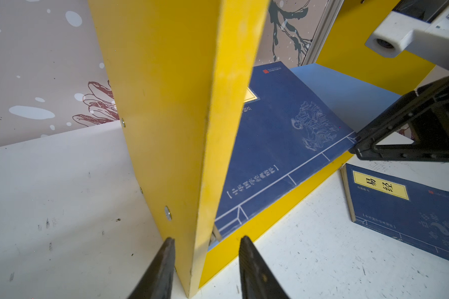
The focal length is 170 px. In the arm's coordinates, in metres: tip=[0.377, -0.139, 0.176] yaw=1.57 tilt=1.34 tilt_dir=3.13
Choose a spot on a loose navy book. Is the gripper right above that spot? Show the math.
Loose navy book: at (397, 208)
Spot straight below the gripper: (205, 245)
Gap right in the image ≈ 0.364 m
Gap up in the image ≈ 0.128 m
Image right, in the arm's axes = (cos(yaw), sin(yaw)) = (cos(1.57), sin(1.57)) = (0.001, 1.000)
Image up, in the arm's axes = (-sin(yaw), cos(yaw)) = (-1.000, 0.001)
Move = gap right × image right + gap up × image up = 0.364 × (0.001, 1.000) + 0.128 × (-1.000, 0.001) = (-0.128, 0.364) m
Target = tip + move = (0.377, -0.139) + (-0.128, 0.364) = (0.249, 0.225) m
Distance to move = √((-0.128)² + 0.364²) = 0.386 m
Lined up (within 0.02 m)? 0.386 ≥ 0.02, so no
